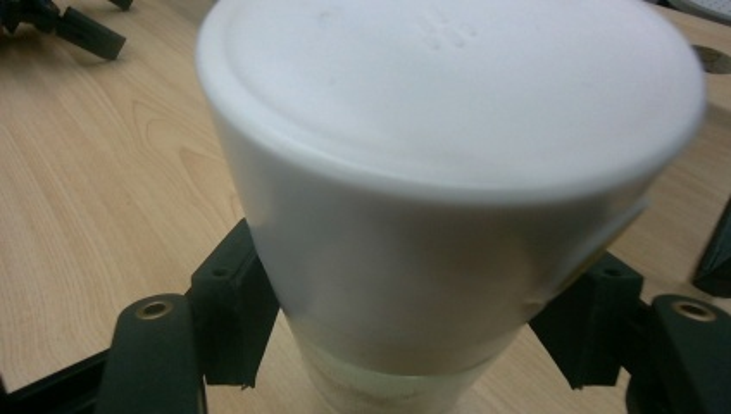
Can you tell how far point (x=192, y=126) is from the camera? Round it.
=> about 23 cm
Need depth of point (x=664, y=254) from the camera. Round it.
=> about 19 cm
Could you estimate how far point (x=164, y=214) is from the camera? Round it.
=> about 19 cm
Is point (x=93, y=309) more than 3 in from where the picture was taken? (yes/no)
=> yes
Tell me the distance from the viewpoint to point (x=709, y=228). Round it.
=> about 20 cm
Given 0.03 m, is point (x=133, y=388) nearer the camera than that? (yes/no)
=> no
